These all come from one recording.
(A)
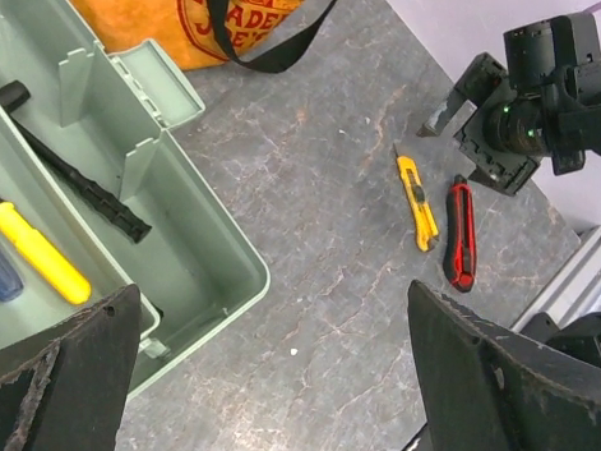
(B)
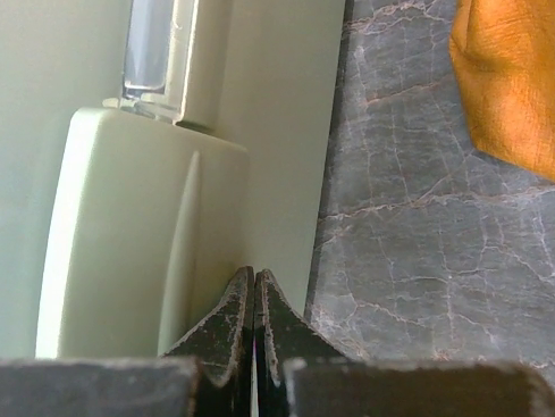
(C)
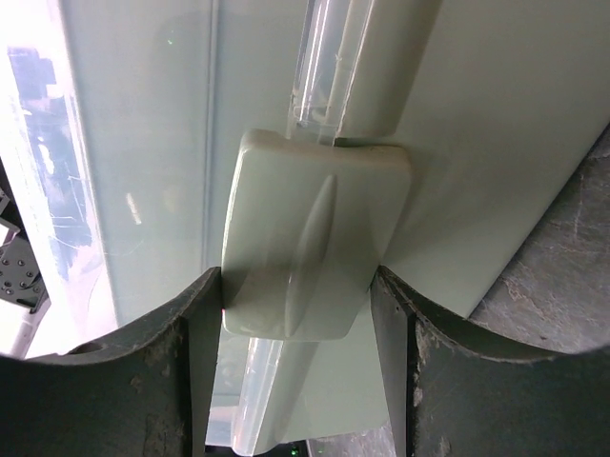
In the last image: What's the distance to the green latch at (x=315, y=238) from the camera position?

5.1 in.

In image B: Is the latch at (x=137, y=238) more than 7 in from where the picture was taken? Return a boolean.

False

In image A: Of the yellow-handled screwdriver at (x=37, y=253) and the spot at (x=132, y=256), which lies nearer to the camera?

The yellow-handled screwdriver at (x=37, y=253).

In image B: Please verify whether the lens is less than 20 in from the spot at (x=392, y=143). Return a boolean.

True

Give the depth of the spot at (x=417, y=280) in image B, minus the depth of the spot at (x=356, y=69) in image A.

-20.2 in.

